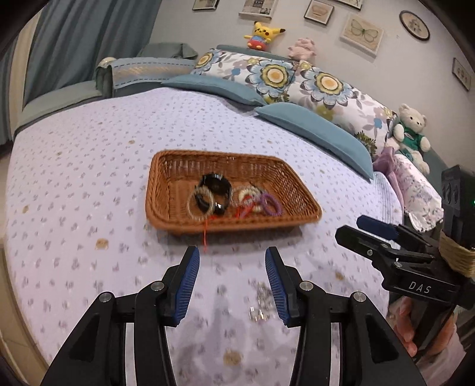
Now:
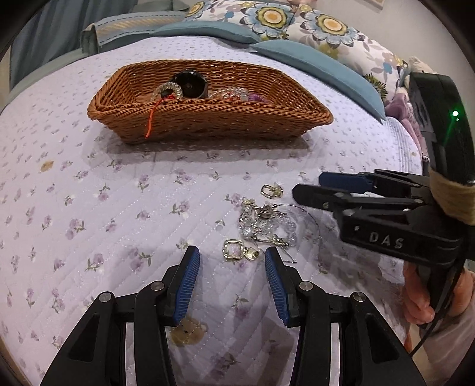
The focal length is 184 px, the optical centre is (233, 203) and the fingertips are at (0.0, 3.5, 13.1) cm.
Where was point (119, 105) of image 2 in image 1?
[173, 216]
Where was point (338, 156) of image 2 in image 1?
[324, 237]
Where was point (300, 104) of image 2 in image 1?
[298, 197]
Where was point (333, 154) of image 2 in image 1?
[320, 236]
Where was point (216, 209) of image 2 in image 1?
[243, 289]
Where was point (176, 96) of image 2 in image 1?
[210, 202]
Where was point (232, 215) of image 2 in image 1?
[253, 293]
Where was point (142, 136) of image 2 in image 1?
[186, 233]
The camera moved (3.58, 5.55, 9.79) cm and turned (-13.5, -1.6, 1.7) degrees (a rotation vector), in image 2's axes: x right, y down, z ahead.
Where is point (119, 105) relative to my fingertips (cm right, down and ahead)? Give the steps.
Match in image 1: (173, 216)
Lens distortion: too large to triangulate
Depth ≈ 11.8 cm
Right of the camera ≈ -9.8 cm
Down from the camera ≈ -8.4 cm
From the fingertips = (right, down, depth) − fingertips = (-9.8, -8.4, 11.8) − (0.0, 3.5, 13.1) = (-9.8, -11.9, -1.3) cm
Between the fingers? no
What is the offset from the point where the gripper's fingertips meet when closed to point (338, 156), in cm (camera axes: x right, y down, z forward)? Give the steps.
Match in image 1: (324, 237)
Lens distortion: too large to triangulate
Depth ≈ 24.4 cm
Right of the camera ≈ 16.1 cm
Down from the camera ≈ -7.3 cm
From the fingertips = (right, down, depth) − fingertips = (16.1, -7.3, 24.4) − (0.0, 3.5, 13.1) = (16.1, -10.8, 11.3) cm
Between the fingers? no
